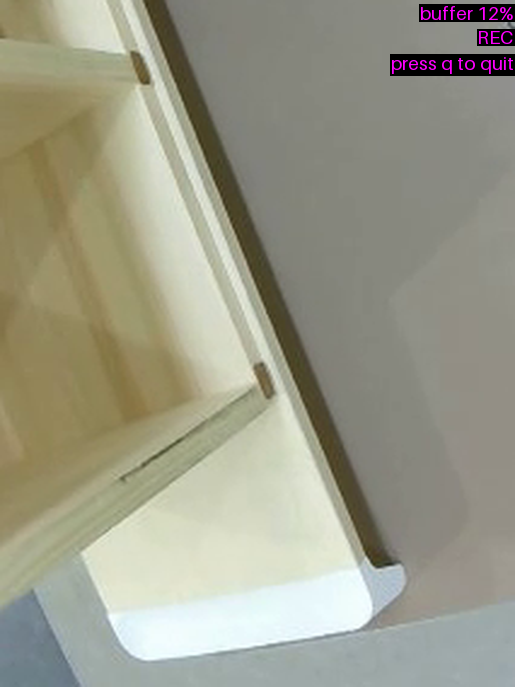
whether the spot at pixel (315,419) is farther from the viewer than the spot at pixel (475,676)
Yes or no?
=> no
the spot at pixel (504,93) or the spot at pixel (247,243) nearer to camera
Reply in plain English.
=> Between the spot at pixel (504,93) and the spot at pixel (247,243), the one more in the foreground is the spot at pixel (504,93).
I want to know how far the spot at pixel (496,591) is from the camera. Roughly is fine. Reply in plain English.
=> The camera is separated from the spot at pixel (496,591) by 21 inches.
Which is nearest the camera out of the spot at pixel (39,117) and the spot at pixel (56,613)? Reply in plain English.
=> Between the spot at pixel (39,117) and the spot at pixel (56,613), the one more in the foreground is the spot at pixel (39,117).
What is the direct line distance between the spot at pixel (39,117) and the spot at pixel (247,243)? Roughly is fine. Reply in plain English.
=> The estimated distance from the spot at pixel (247,243) to the spot at pixel (39,117) is 6 inches.
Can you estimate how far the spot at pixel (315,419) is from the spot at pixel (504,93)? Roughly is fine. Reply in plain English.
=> Measured point to point, the spot at pixel (504,93) and the spot at pixel (315,419) are 9 inches apart.
